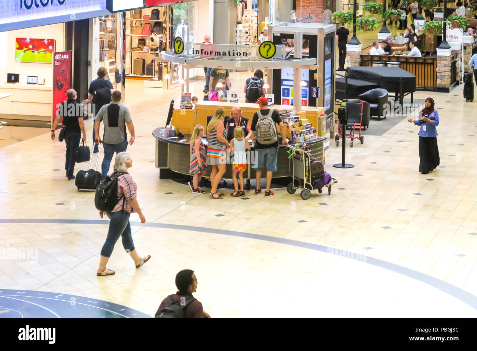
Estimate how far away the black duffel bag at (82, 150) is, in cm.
1152.3
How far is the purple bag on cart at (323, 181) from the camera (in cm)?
1120.3
